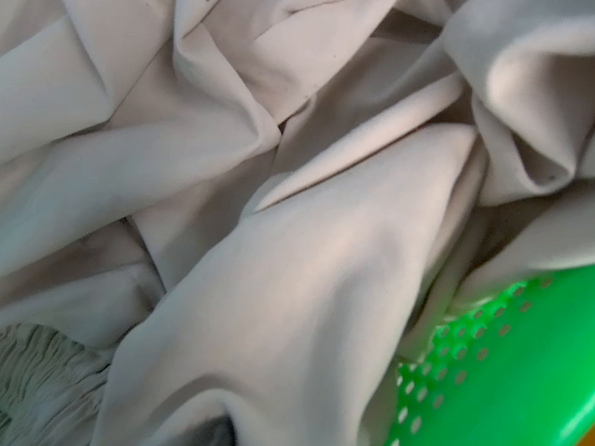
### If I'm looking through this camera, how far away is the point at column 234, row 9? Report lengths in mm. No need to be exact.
I'd estimate 143 mm.

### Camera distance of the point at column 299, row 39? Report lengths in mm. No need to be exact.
Roughly 134 mm.

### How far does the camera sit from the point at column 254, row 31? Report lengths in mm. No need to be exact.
Maybe 139 mm.

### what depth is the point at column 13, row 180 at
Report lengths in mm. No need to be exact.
Estimated at 168 mm.

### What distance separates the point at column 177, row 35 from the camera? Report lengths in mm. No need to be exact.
The camera is 140 mm from the point at column 177, row 35.

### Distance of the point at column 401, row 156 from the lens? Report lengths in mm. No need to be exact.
Estimated at 94 mm.

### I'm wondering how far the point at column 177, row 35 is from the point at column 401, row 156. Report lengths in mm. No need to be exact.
About 95 mm, straight-line.

